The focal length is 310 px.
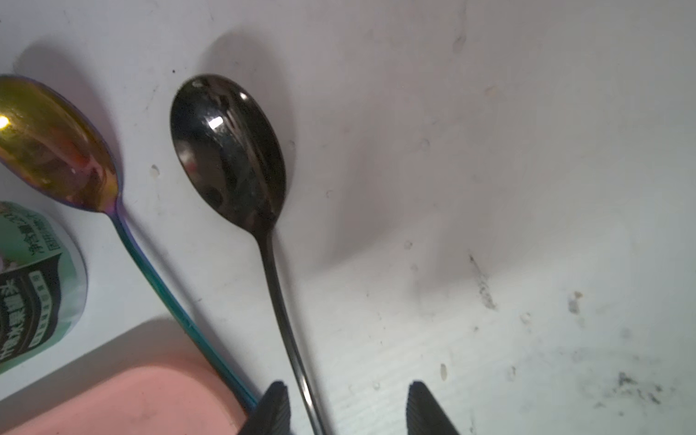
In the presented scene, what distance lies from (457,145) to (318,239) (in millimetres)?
63

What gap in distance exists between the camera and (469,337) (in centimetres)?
12.2

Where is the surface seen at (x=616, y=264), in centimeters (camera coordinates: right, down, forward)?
(9.7, 1.6, 11.3)

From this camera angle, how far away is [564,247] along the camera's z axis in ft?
0.375

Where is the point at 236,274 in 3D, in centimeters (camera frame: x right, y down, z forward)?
(-4.8, 2.3, 13.2)

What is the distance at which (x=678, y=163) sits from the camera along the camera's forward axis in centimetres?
10.6

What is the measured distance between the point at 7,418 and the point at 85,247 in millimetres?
102

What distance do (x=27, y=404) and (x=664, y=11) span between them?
0.309 metres

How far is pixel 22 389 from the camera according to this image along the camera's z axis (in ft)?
0.505

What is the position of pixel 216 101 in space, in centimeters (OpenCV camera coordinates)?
(-4.2, -3.5, 10.0)

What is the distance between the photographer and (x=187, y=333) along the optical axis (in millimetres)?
135

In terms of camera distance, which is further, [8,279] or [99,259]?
[99,259]

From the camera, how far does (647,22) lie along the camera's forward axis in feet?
0.339

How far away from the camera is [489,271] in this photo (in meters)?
0.119

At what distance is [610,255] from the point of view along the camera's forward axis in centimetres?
11.2

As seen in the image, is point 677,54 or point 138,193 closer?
point 677,54

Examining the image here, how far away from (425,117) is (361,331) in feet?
0.271

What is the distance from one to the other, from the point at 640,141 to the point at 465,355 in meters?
0.094

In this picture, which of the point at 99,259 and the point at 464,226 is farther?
the point at 99,259

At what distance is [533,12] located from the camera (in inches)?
4.22

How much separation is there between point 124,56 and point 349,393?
0.527ft
